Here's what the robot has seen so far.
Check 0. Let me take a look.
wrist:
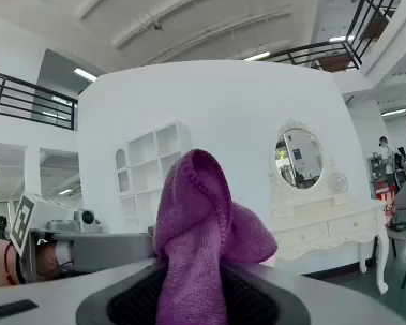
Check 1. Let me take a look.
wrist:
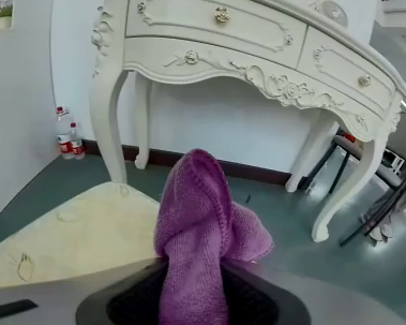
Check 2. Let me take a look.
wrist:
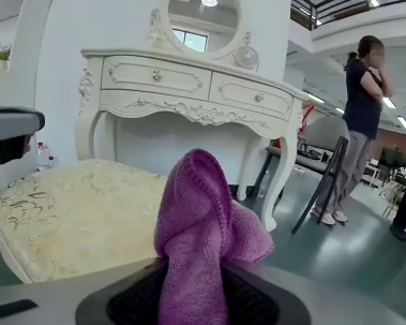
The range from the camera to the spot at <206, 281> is 0.07 m.
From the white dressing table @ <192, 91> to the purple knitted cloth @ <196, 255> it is 0.60 m.
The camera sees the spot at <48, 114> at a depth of 0.78 m.
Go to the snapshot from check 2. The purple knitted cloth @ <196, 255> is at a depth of 0.09 m.
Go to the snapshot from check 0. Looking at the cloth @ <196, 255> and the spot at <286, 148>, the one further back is the spot at <286, 148>.
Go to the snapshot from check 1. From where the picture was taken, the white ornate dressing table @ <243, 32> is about 0.30 m away.
